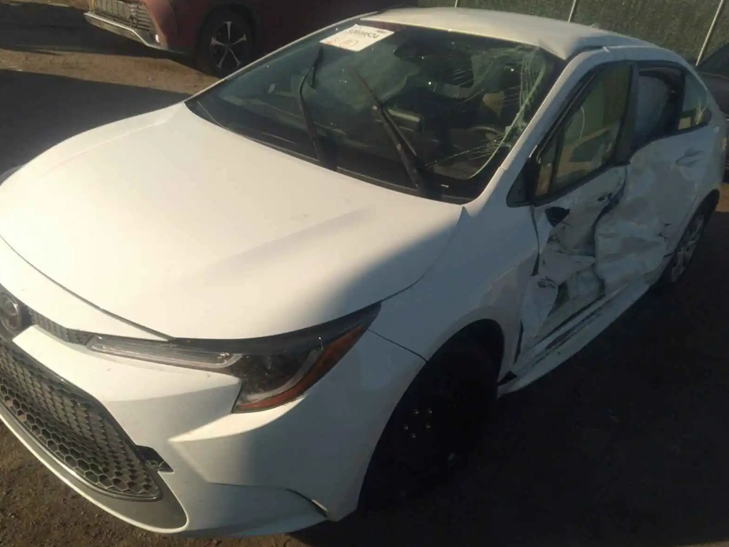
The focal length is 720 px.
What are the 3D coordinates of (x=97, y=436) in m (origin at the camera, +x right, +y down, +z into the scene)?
(-0.79, 0.49, 2.11)

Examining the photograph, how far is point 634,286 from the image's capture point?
418 centimetres

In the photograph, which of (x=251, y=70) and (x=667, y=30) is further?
(x=667, y=30)

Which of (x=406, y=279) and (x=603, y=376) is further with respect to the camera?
(x=603, y=376)

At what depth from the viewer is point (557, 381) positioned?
12.5 ft

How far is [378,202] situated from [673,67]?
8.29 ft

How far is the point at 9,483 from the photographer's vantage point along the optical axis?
261 cm

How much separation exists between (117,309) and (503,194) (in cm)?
145

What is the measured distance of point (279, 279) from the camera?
85.4 inches

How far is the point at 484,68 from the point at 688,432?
2.00m

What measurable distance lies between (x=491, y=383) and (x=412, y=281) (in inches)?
29.4

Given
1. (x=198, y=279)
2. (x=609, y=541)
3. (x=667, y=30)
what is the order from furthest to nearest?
(x=667, y=30) > (x=609, y=541) > (x=198, y=279)

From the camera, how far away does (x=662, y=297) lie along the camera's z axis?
4.91 meters

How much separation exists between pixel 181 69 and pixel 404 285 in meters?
7.67

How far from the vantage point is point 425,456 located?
2.65 metres

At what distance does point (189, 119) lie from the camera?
3.31m

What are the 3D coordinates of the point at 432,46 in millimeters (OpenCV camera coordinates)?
(318, -1064, 3439)

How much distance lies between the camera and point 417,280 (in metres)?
2.33

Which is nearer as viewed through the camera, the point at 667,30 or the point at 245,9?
the point at 245,9

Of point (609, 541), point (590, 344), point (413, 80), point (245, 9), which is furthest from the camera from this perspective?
point (245, 9)

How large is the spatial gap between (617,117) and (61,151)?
99.4 inches

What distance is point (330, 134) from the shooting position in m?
3.03

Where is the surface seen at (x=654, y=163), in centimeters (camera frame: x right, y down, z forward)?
(153, -58, 388)
